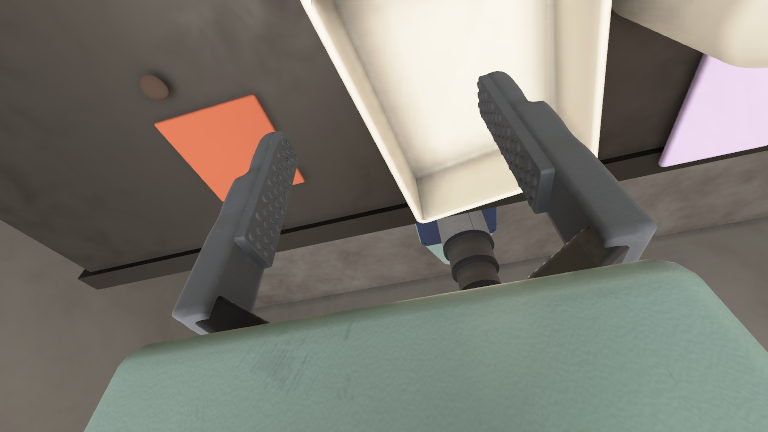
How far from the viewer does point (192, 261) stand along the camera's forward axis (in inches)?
21.05

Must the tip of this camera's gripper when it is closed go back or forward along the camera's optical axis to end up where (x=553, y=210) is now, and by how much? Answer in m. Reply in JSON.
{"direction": "back", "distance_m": 0.048}

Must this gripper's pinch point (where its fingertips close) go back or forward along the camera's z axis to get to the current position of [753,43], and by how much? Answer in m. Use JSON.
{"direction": "forward", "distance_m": 0.055}

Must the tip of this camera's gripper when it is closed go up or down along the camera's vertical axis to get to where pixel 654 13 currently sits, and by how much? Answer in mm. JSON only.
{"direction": "up", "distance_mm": 119}

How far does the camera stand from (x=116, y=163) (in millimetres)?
396

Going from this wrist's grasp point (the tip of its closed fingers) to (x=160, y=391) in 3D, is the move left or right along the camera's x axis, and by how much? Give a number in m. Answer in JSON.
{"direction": "left", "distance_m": 0.031}

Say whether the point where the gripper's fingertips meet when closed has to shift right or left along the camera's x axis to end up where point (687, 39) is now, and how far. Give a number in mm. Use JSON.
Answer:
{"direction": "right", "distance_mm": 222}

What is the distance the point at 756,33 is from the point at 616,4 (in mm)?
133

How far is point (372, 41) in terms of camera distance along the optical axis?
0.986 ft

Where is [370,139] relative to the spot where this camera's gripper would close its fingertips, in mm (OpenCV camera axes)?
(-16, -57, 259)

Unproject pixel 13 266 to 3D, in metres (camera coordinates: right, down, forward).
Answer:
(-1.238, 0.169, 1.023)

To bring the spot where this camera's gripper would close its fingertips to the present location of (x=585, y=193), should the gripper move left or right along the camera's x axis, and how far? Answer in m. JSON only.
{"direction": "right", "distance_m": 0.045}

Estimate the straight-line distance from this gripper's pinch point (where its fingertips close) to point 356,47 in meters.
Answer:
0.216

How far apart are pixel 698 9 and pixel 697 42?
0.022 m

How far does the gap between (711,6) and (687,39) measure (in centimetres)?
3.0

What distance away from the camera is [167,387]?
4.4 cm

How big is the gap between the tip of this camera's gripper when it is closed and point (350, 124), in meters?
0.256

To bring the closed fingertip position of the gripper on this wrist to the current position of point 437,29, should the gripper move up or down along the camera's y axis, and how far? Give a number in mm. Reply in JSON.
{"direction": "up", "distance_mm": 140}

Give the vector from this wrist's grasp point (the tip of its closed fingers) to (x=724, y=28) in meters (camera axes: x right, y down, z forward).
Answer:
(0.214, -0.077, 0.062)

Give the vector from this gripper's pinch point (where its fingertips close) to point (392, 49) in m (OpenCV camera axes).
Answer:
(0.010, -0.127, 0.178)
